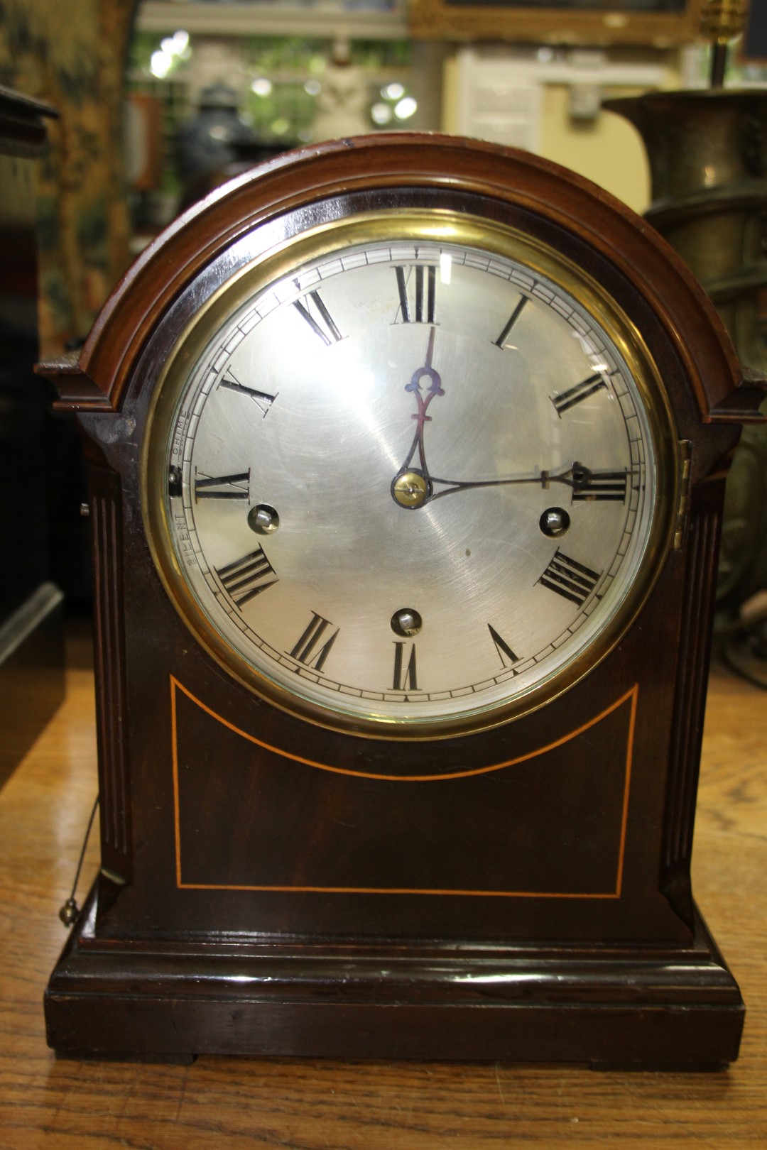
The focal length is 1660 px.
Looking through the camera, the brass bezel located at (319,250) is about 62 cm away.
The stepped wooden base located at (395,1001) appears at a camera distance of 66 cm.
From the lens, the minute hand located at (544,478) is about 63 cm away.
